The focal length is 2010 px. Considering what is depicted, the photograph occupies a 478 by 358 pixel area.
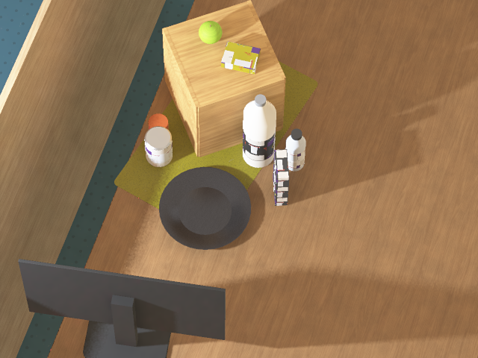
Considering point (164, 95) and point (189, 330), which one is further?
point (164, 95)

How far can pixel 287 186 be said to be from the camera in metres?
5.396

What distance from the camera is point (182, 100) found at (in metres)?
5.483

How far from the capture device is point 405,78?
567.9cm

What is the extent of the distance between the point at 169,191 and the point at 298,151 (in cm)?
37.2

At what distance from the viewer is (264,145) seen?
5.437 metres

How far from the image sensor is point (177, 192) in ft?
18.046

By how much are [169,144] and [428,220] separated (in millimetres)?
735

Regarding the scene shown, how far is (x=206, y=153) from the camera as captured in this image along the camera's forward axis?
18.223ft

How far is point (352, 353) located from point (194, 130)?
0.743 metres

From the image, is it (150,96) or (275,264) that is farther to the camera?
(150,96)

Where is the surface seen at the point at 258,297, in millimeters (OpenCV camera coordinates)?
(53, 318, 5375)

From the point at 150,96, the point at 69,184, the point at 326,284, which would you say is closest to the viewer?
the point at 326,284

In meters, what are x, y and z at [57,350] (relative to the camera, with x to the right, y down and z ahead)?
(-0.477, 0.452, 5.304)

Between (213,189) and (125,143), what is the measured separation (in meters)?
1.096

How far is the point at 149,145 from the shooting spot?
17.891 feet

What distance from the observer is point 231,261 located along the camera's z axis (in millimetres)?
5422
